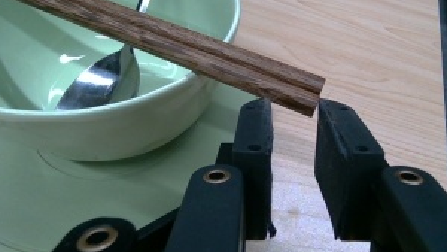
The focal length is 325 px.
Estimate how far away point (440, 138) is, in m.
0.197
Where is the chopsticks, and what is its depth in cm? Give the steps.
Location: (139, 30)
Opposite edges: (127, 43), (140, 13)
Size in the image = sqrt((140 - 127)**2 + (43 - 13)**2) = 33 px
Real size ~ 1.1 cm
Distance = focal length * real size / size in the image = 325 * 1.1 / 33 = 10.8 cm
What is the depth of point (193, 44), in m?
0.097
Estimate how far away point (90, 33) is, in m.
0.180
